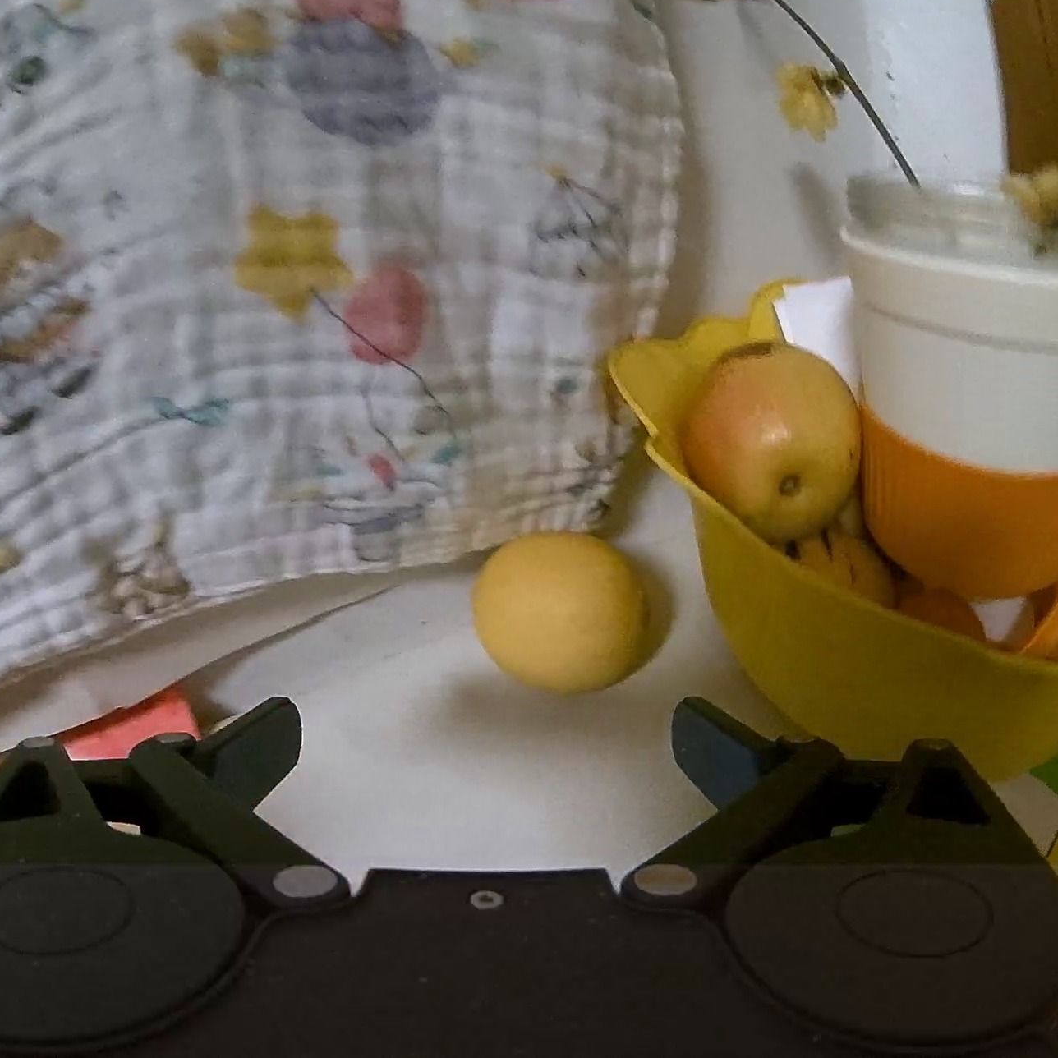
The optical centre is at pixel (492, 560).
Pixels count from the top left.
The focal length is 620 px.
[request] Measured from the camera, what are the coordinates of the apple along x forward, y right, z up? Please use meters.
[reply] (0.149, 0.075, 0.031)
